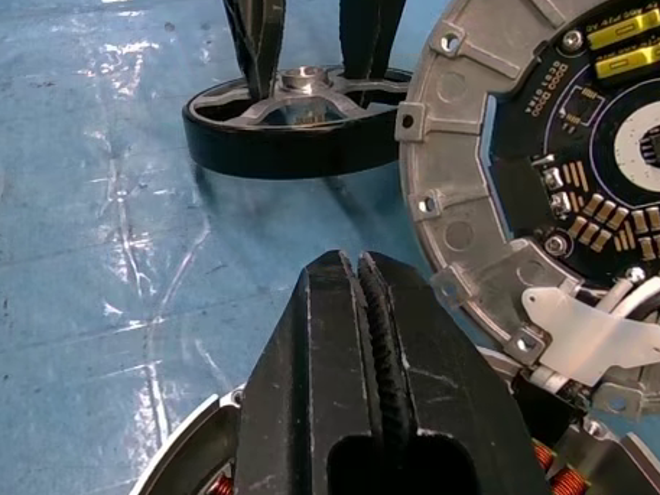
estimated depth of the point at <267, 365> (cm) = 7.3
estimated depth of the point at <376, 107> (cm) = 19.6
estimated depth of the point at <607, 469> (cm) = 10.8
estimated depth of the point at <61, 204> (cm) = 18.4
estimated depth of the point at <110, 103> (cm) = 22.8
